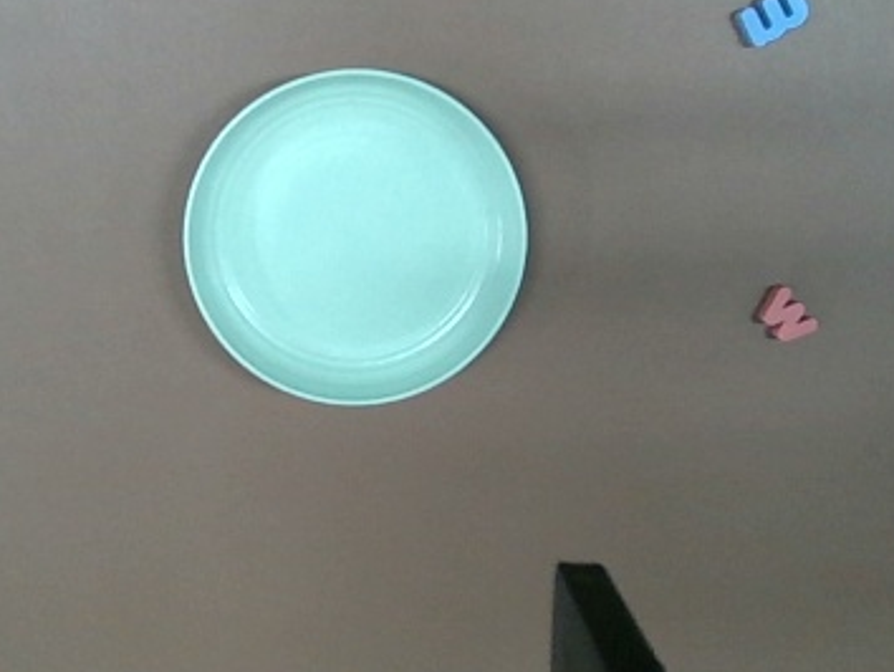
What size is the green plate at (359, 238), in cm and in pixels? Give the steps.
Real size ~ 20.1 cm
Edge pixels: (183, 237), (529, 237)
Apparent size = 529 - 183 = 346 px
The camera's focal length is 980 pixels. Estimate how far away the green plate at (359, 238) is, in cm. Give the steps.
Depth = focal length * real size / apparent size = 980 * 20.1 / 346 = 56.9 cm
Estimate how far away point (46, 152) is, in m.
0.583
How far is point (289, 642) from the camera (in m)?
0.648
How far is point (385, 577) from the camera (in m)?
0.639
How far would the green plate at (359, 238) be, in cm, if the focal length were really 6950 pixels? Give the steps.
Depth = focal length * real size / apparent size = 6950 * 20.1 / 346 = 403.7 cm
